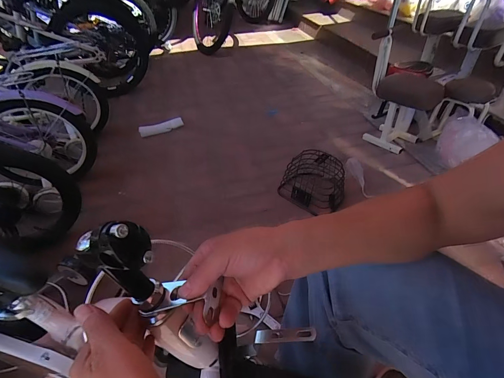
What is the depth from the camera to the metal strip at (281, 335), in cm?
29.8
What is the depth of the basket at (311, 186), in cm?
110.9
